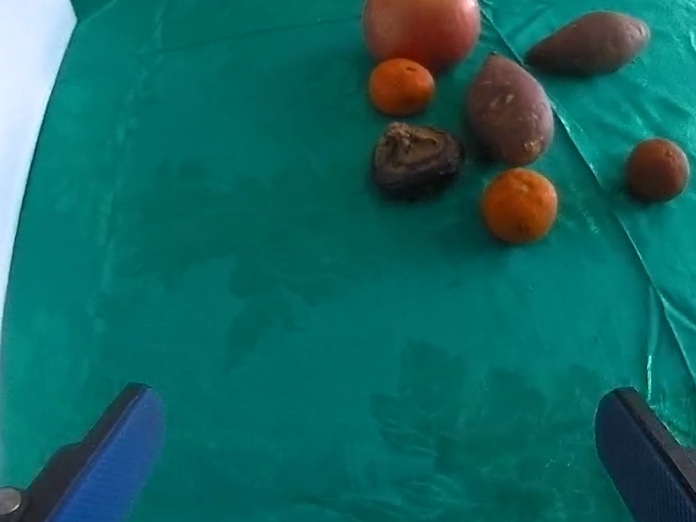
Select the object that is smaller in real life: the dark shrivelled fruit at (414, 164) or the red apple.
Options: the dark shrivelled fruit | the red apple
the dark shrivelled fruit
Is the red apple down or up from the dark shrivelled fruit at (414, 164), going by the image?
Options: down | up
up
